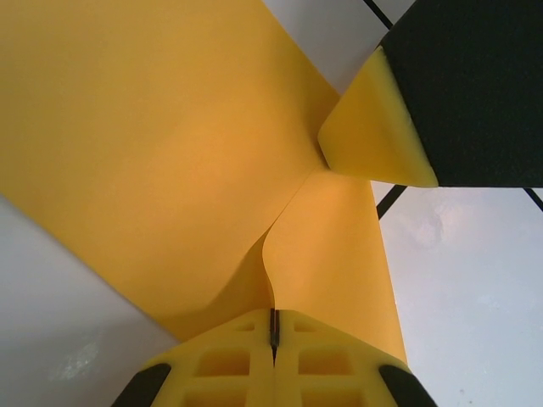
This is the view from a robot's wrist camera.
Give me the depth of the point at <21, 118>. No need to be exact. 9 cm
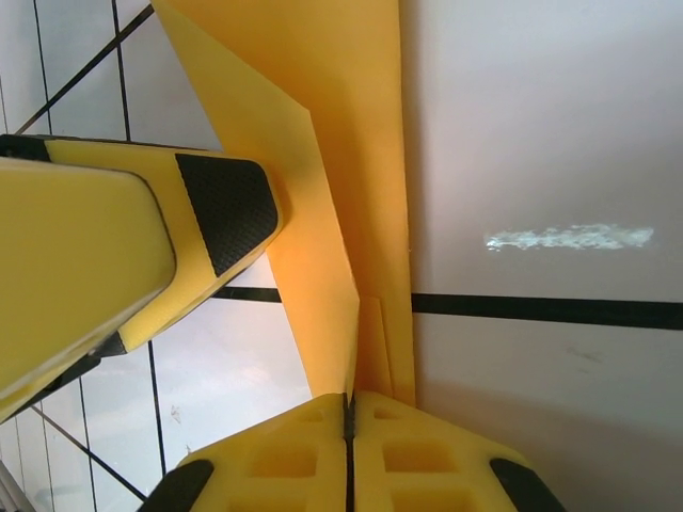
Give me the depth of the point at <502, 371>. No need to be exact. 8 cm
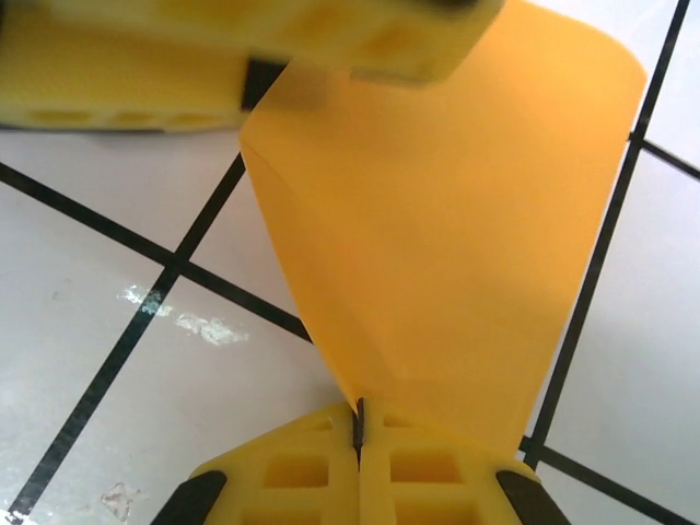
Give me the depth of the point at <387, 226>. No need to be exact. 11 cm
